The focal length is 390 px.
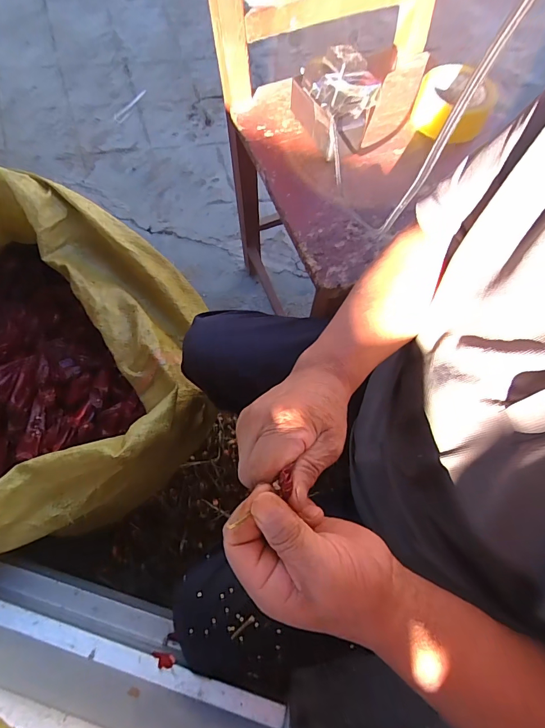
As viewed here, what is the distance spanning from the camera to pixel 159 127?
1288 mm

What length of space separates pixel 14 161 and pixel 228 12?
961 millimetres

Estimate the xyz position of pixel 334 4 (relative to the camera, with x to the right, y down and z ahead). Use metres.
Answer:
(0.092, -0.537, 0.577)

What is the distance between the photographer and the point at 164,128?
1.29m

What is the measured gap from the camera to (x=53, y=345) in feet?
2.33

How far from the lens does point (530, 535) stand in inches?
9.93

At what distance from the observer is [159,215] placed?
1152mm

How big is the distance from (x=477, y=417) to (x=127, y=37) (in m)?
1.85

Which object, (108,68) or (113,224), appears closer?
(113,224)

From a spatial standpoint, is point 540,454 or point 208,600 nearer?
point 540,454

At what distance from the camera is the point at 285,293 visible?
1059 mm

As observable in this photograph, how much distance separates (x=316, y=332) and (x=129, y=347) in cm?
32.1

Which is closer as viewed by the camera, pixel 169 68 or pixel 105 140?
pixel 105 140

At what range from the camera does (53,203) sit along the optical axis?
1.992ft

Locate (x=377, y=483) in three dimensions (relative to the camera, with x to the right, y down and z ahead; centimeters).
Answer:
(11.1, 12.6, 40.6)

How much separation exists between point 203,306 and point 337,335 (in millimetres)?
474

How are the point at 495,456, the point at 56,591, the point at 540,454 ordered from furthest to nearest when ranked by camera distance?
the point at 56,591 → the point at 495,456 → the point at 540,454

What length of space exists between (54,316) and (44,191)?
0.22m

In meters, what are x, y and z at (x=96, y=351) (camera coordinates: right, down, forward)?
(-0.320, -0.022, 0.703)

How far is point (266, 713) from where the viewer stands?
17.43 inches

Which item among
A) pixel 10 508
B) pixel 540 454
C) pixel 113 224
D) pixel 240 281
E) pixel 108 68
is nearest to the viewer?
pixel 540 454

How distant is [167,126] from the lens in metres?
1.30

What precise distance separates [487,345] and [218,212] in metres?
1.02
